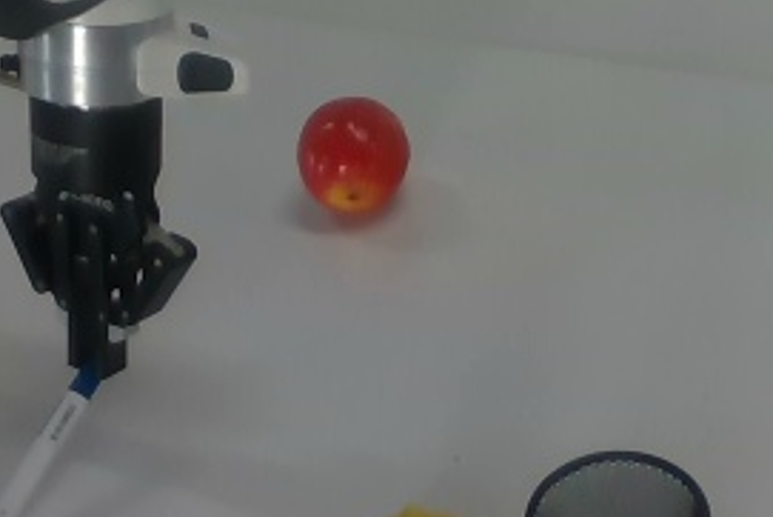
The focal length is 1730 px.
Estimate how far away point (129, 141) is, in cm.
97.8
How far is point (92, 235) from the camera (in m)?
1.002
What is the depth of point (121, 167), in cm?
98.0
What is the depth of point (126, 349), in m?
1.042
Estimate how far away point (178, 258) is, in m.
0.995
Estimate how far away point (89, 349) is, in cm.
106.0
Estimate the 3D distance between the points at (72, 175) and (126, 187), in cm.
3.1
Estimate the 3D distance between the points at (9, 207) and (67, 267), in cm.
5.5
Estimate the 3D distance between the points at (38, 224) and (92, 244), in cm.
5.9
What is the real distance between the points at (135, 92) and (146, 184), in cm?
6.2
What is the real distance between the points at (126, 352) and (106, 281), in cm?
5.7
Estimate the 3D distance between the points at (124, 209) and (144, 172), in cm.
2.5
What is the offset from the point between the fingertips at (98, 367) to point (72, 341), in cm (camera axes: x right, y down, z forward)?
-1.4, -1.7, -1.0
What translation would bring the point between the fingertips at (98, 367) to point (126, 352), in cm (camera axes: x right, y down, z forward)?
2.0, -1.0, -1.2
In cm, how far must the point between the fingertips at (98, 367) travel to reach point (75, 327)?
3.1
